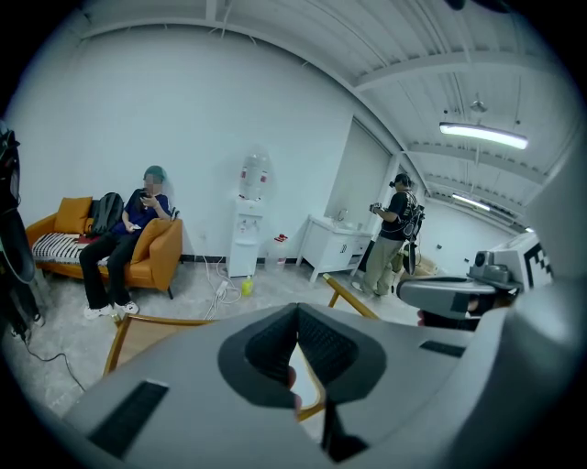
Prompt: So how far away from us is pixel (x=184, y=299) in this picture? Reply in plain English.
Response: It's 0.927 m away.

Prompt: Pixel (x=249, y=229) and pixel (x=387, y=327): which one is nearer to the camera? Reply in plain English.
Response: It looks like pixel (x=387, y=327) is nearer.

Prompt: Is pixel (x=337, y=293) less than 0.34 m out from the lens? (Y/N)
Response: N

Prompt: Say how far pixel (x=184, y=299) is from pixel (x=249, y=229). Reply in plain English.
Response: The distance is about 0.861 m.

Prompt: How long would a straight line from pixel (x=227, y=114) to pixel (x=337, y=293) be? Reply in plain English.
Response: My estimate is 1.685 m.

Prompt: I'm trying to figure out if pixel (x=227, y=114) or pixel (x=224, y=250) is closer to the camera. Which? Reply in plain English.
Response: pixel (x=227, y=114)

